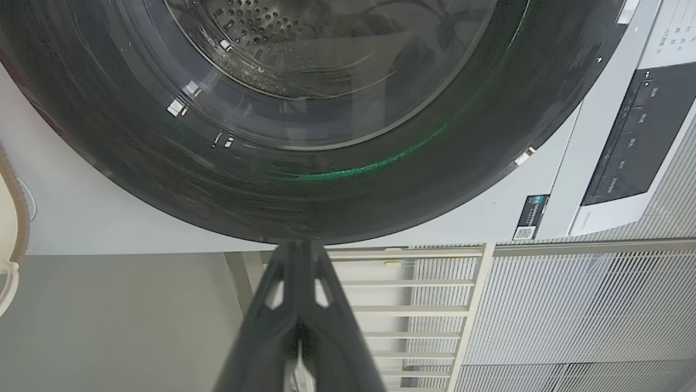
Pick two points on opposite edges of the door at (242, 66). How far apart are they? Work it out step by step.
Real size ≈ 45.7 cm
Edge pixels: (4, 66), (604, 66)
Size in the image = 604 - 4 = 600 px
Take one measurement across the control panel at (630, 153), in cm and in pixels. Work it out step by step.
Real size ≈ 15.2 cm
Edge pixels: (607, 201), (675, 65)
Size in the image = √((675 - 607)² + (201 - 65)²) = 152 px
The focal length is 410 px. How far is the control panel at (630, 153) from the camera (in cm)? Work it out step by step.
Depth = focal length × real size / size in the image = 410 × 15.2 / 152 = 41.0 cm
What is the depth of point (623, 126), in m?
0.385
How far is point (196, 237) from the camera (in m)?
0.493
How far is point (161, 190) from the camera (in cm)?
39.4
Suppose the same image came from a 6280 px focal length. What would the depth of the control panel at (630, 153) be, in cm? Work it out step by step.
Depth = focal length × real size / size in the image = 6280 × 15.2 / 152 = 628.0 cm
